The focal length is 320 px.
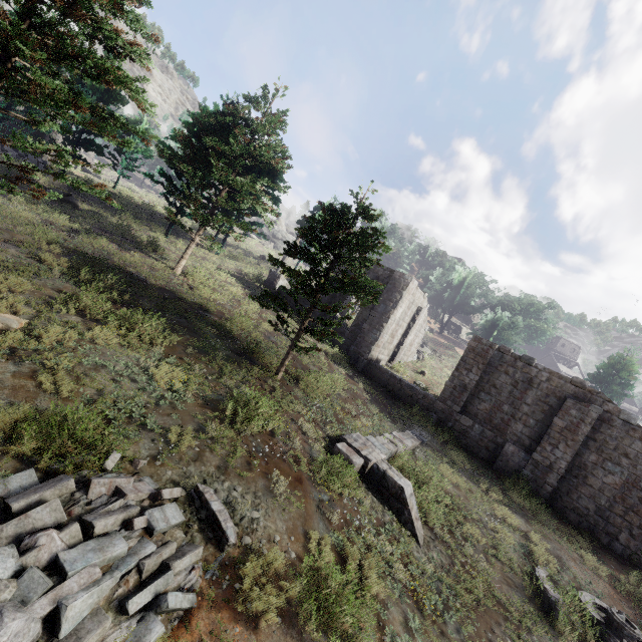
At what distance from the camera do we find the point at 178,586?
4.77 meters

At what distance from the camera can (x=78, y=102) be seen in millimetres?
7262

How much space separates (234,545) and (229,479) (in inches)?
55.2

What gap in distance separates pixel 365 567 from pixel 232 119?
19344mm

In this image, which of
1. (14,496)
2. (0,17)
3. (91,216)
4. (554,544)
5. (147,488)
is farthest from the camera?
(91,216)

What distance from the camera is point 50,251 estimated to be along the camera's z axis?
12.5 meters

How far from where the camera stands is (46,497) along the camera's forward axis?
186 inches

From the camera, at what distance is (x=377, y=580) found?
658 centimetres

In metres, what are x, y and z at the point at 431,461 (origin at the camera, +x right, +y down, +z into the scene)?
(4.83, 6.15, 14.00)

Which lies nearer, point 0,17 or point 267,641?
point 267,641

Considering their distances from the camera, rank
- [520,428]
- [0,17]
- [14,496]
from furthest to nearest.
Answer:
1. [520,428]
2. [0,17]
3. [14,496]

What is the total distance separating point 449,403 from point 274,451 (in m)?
13.0

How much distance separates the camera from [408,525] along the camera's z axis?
361 inches

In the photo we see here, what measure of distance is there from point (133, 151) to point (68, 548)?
41.8m

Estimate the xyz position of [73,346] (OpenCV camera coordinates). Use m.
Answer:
(-6.06, 0.63, 7.86)

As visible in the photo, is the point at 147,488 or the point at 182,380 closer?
the point at 147,488

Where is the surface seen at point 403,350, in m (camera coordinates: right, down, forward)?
(6.61, 2.37, 25.66)

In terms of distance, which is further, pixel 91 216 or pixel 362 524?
pixel 91 216

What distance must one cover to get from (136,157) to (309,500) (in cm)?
4115

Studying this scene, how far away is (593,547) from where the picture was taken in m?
13.5

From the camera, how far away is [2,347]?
6.80 metres

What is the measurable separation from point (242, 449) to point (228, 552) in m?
2.41

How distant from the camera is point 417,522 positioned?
9461 mm
